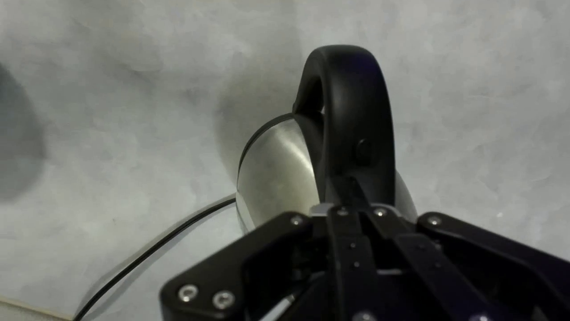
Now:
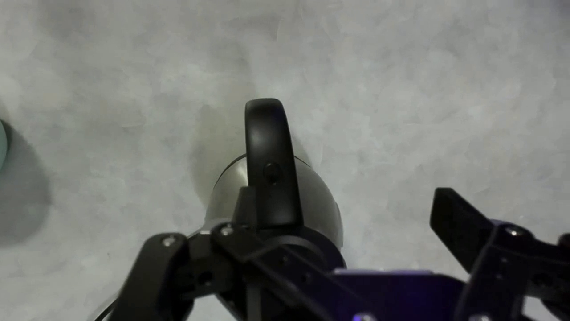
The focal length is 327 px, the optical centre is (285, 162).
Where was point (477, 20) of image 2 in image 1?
out of view
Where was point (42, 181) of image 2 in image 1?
[36, 130]
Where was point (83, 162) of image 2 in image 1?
[85, 111]
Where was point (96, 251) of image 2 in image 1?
[99, 216]
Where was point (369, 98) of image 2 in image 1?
[435, 60]
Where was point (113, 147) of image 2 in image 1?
[123, 95]
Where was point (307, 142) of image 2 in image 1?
hidden
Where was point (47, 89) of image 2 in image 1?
[41, 14]
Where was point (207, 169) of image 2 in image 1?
[234, 130]
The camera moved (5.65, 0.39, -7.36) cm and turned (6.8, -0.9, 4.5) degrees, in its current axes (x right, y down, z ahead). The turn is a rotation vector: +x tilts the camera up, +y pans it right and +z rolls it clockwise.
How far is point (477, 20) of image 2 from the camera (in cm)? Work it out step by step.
Match in image 1: out of view, so can't triangulate
Depth by eye ≈ 48.3 cm
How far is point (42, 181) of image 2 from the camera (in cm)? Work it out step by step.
Match in image 1: (36, 130)
Lens distortion: small
Corrected for the turn = (36, 130) rotated by (-6.8, 0.9, -4.5) degrees = (44, 188)
Parallax in y = 188 - 181 = 7 px, too small to triangulate
Depth by eye ≈ 45.3 cm
